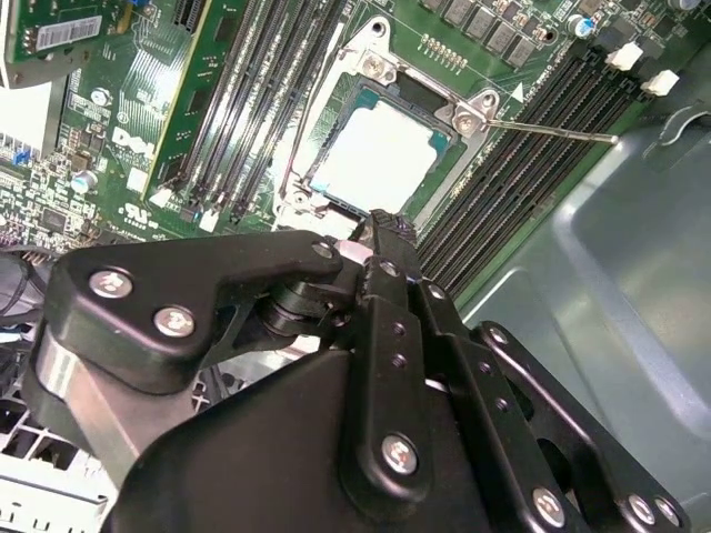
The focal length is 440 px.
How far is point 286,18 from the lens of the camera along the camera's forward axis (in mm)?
173

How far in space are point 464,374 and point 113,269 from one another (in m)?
0.068

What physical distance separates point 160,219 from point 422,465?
206 millimetres

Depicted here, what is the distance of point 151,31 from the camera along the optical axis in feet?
0.584

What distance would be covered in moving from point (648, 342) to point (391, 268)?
0.320 ft

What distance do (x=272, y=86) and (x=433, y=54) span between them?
0.069 metres

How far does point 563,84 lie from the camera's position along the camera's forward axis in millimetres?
186

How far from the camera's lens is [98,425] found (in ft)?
0.210

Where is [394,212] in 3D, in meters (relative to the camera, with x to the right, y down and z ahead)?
(0.020, -0.025, 0.214)

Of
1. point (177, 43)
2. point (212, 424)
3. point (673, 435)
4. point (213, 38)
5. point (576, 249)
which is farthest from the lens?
point (576, 249)

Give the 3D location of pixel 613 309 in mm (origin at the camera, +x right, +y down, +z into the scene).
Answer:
(100, 17, 169)

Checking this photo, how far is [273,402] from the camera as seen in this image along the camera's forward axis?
0.224ft

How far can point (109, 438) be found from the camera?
6.2cm

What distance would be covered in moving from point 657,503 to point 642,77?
15.6 centimetres

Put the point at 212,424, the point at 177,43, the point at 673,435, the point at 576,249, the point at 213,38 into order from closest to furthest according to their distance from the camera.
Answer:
the point at 212,424 < the point at 673,435 < the point at 213,38 < the point at 177,43 < the point at 576,249

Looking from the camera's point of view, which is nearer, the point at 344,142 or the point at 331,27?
the point at 331,27

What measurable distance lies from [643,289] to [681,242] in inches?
0.81

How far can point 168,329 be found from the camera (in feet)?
0.218

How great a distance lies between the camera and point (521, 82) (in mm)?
187

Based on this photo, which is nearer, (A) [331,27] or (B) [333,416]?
(B) [333,416]

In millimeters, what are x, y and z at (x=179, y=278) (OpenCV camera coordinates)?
(-31, 2, 78)

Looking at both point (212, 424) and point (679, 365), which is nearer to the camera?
point (212, 424)

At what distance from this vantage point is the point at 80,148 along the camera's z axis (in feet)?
0.678
